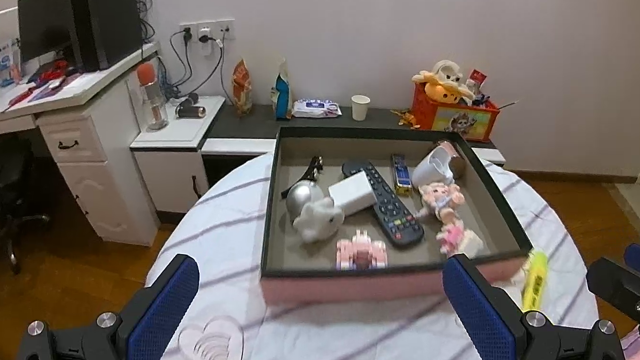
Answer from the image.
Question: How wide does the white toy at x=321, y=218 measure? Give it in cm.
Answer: Roughly 4.9 centimetres

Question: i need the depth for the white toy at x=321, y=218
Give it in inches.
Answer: Roughly 11.7 inches

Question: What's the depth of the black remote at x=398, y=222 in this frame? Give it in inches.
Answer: Roughly 12.9 inches

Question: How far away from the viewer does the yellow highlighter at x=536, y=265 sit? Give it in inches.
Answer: Roughly 10.7 inches

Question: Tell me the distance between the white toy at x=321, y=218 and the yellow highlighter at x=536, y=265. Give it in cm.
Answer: Roughly 27.1 centimetres

